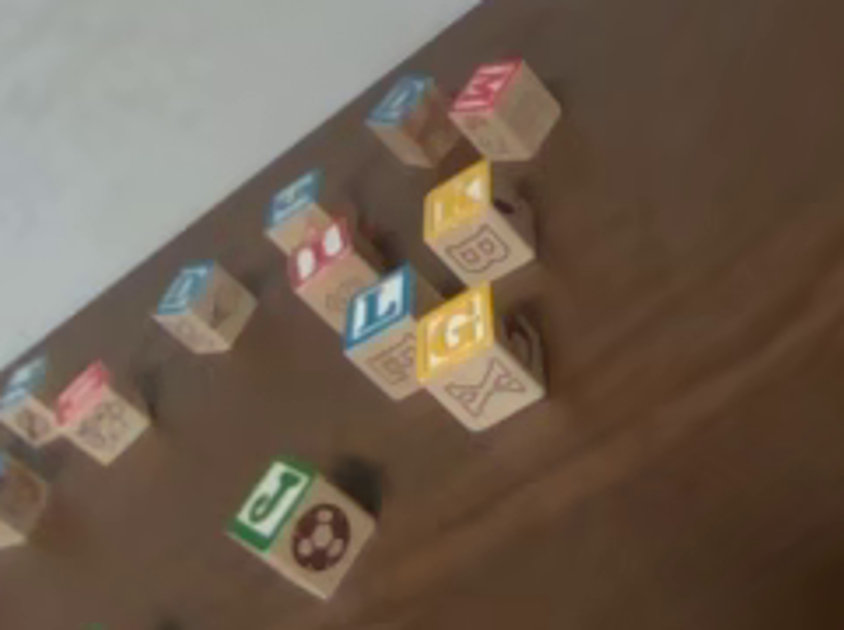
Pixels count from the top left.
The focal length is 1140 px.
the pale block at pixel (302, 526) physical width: 1.6 inches
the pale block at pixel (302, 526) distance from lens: 14.2 inches
